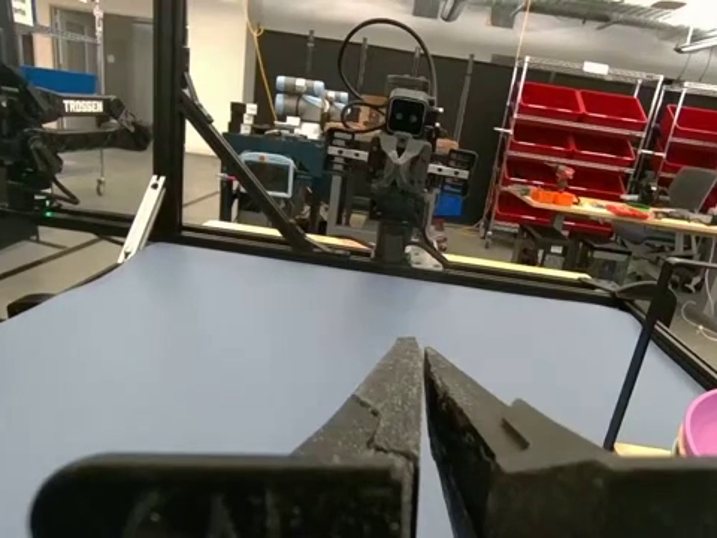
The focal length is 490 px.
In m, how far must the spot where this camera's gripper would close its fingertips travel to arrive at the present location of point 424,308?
0.541

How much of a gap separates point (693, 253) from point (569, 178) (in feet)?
3.257

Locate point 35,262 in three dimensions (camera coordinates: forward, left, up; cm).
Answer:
(286.5, 190.7, 4.0)

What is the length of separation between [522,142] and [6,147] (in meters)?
3.649

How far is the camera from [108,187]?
4.336 m

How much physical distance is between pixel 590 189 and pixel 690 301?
108.5cm

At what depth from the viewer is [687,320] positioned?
326.1cm

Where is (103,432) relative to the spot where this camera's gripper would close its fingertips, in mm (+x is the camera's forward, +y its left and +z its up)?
(229, 190, -95)

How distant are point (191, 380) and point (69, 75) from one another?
414.7 centimetres

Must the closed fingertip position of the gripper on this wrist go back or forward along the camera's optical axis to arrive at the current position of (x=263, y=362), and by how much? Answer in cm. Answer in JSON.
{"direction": "forward", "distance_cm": 34.9}

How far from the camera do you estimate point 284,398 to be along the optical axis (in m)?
0.406

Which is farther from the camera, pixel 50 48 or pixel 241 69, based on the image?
pixel 241 69

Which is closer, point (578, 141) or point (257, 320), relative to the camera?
point (257, 320)

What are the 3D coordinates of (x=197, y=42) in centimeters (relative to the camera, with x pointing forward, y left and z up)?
(489.2, 161.8, 228.3)

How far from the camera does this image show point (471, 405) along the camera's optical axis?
0.073 metres

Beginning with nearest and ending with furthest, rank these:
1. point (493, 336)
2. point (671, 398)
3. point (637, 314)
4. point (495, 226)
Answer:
point (671, 398) < point (493, 336) < point (637, 314) < point (495, 226)

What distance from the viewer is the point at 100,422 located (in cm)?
34.9

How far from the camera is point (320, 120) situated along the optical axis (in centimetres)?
275.6

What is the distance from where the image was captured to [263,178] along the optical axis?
2.729m

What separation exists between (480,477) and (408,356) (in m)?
0.032

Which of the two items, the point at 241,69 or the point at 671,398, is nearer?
the point at 671,398

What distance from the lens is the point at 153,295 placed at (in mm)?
570

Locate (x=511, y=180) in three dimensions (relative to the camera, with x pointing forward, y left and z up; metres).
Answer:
(3.820, -1.218, 0.706)

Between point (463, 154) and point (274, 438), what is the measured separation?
42.1 centimetres

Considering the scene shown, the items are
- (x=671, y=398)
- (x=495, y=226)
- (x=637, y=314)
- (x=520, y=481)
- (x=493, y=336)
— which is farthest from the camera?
(x=495, y=226)

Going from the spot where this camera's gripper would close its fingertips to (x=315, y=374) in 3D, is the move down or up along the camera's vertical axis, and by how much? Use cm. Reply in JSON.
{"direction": "down", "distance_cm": 7.9}

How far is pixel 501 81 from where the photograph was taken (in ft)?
14.227
